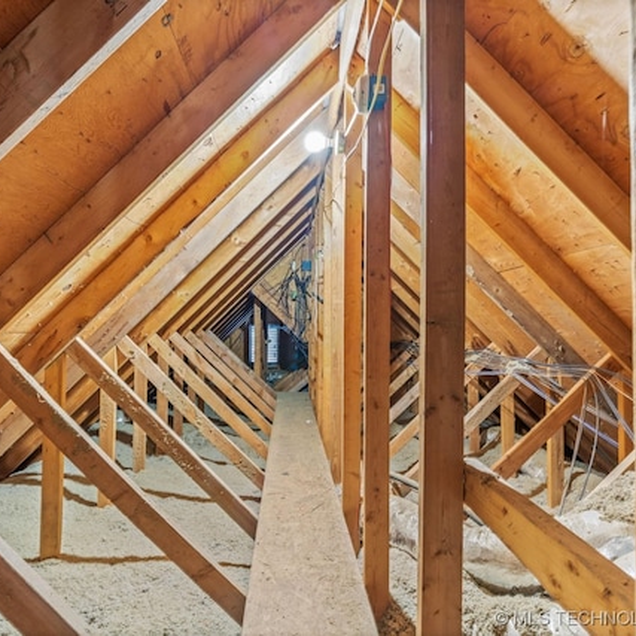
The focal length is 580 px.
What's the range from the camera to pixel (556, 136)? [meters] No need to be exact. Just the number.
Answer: 1.9
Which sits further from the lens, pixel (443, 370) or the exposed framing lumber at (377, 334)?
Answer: exposed framing lumber at (377, 334)
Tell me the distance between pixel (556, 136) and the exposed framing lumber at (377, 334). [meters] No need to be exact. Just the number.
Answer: 0.9
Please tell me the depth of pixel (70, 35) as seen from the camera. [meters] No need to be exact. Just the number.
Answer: 1.2
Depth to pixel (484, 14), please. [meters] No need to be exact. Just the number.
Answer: 1.8
